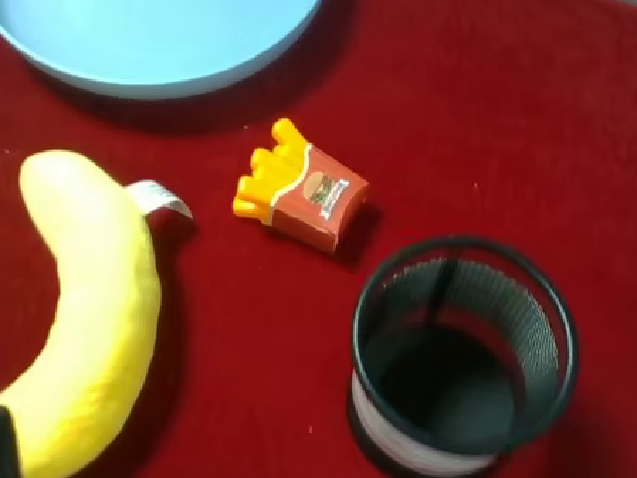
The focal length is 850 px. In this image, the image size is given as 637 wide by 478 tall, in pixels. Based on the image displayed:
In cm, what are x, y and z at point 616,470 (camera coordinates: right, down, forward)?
(14.1, 10.9, 40.6)

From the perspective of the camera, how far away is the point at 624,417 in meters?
0.418

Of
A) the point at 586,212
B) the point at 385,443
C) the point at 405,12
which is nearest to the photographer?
the point at 385,443

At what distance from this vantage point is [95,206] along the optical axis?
0.414 m

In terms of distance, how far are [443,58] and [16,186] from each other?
0.843 feet

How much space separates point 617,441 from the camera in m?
0.413

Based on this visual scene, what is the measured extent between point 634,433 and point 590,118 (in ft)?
0.606

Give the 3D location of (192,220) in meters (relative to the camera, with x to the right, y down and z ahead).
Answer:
(-0.068, -0.010, 0.460)

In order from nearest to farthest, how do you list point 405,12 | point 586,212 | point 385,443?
point 385,443 → point 586,212 → point 405,12

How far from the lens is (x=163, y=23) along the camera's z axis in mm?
518

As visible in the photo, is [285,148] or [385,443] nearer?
[385,443]

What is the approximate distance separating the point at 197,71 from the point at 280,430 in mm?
217

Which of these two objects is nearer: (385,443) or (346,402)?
(385,443)

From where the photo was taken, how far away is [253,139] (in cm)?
48.5

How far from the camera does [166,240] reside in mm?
454

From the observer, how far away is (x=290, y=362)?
425 millimetres

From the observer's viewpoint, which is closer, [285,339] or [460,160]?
[285,339]

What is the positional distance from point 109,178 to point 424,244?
177 mm

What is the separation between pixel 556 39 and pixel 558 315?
0.804 ft

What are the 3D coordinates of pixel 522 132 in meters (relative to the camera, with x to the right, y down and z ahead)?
(0.118, -0.061, 0.494)

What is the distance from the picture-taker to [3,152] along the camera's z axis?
1.561 ft

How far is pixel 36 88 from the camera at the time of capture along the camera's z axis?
1.627 feet

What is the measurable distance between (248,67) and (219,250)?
104mm
